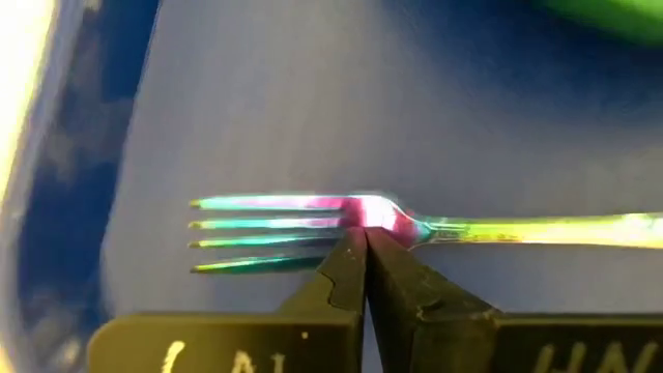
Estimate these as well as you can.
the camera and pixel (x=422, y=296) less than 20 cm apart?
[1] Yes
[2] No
[1]

